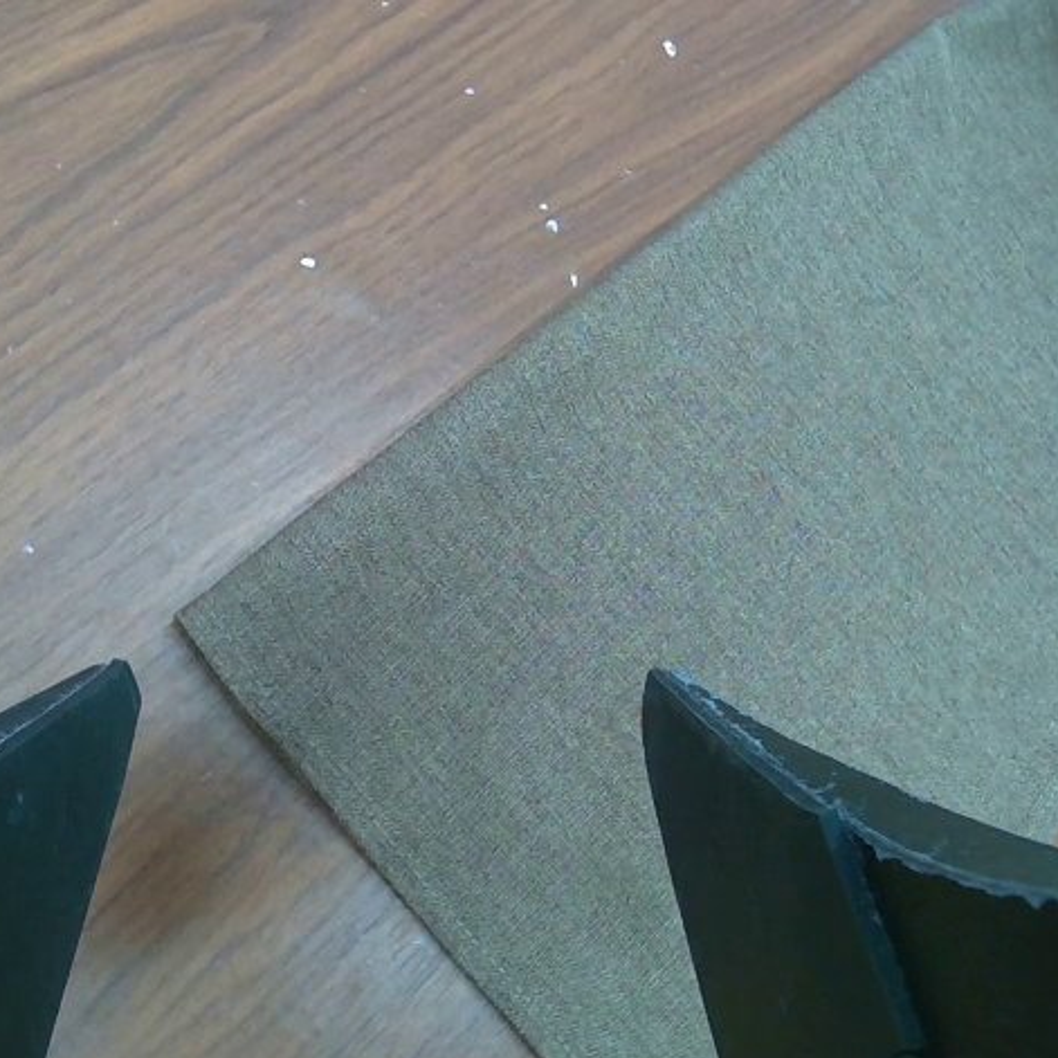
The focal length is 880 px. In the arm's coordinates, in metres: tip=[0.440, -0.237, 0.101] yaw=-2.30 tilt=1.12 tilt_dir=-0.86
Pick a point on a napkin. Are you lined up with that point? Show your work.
Napkin: pixel (760, 450)
Spot straight below the gripper: (316, 721)
Error right in the image ~ 0.143 m
Error up in the image ~ 0.090 m
Image right, in the arm's axes = (cos(yaw), sin(yaw)) = (cos(-2.30), sin(-2.30)) = (-0.666, -0.746)
Image up, in the arm's axes = (-sin(yaw), cos(yaw)) = (0.746, -0.666)
Move = error right * image right + error up * image up = 0.143 * (-0.666, -0.746) + 0.090 * (0.746, -0.666) = (-0.028, -0.167) m
Target = tip + move = (0.440, -0.237) + (-0.028, -0.167) = (0.412, -0.404) m
Length of the move = sqrt((-0.028)**2 + (-0.167)**2) = 0.169 m
Lined up (within 0.02 m)? 0.169 >= 0.02, so no
